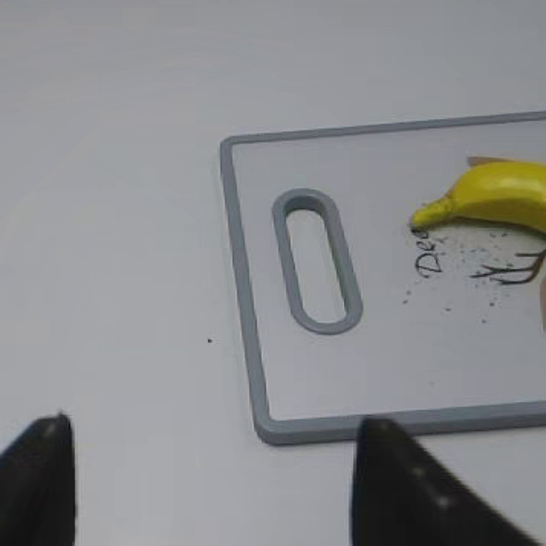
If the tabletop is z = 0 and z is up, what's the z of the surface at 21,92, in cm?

0.0

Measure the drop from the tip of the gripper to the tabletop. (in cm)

22.4

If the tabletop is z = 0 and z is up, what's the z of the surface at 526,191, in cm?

3.1

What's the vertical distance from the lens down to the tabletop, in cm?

33.6

